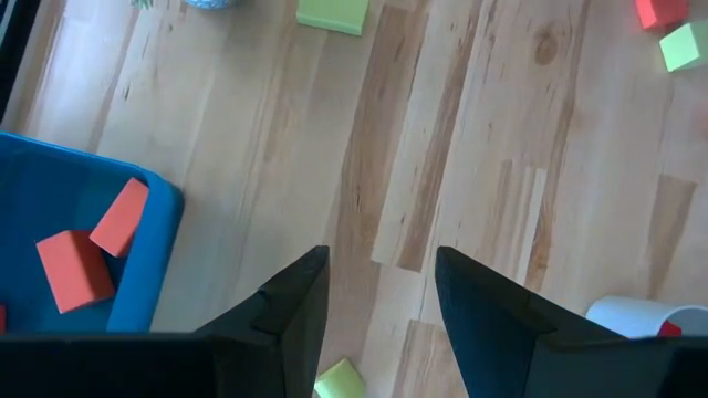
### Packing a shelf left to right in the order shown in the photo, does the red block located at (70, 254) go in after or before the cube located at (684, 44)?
Before

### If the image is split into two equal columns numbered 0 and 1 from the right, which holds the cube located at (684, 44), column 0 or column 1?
Column 0

